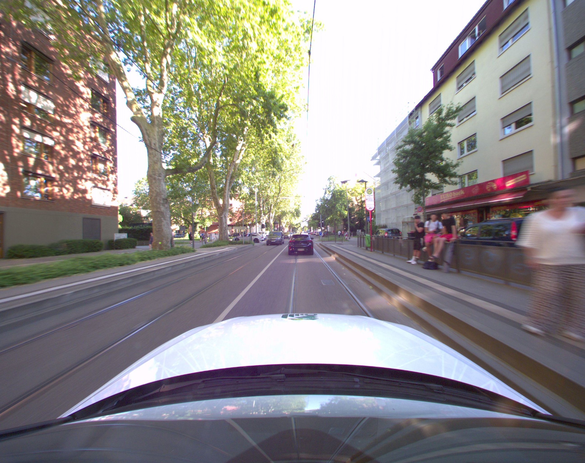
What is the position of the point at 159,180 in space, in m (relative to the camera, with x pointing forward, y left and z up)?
(12.86, 8.03, 2.86)

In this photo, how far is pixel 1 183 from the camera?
46.5 ft

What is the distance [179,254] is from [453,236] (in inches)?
531

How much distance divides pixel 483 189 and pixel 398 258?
11.2m

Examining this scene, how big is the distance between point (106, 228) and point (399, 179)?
90.5 feet

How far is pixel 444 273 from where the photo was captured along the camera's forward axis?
5982mm

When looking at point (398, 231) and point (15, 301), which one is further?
point (398, 231)

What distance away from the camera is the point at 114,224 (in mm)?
22746

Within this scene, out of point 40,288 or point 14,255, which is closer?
point 40,288

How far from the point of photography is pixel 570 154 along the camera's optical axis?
10958 millimetres

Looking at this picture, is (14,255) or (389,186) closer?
(14,255)

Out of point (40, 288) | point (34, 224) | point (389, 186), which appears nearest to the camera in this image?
point (40, 288)

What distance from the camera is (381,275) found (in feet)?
18.8

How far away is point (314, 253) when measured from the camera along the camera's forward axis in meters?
15.0

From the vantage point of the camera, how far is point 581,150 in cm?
1056

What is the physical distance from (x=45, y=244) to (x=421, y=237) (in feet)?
74.5

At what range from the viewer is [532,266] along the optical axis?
8.51 ft

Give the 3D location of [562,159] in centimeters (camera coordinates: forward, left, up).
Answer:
(1137, -1383, 362)

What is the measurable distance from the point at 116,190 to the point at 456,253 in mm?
29486

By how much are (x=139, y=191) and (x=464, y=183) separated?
63401 mm

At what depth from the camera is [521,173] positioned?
12.7 meters

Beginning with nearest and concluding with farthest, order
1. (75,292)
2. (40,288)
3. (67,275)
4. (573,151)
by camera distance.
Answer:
(75,292) → (40,288) → (67,275) → (573,151)

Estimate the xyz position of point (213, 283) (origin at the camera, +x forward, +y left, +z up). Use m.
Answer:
(6.89, 2.61, -1.64)
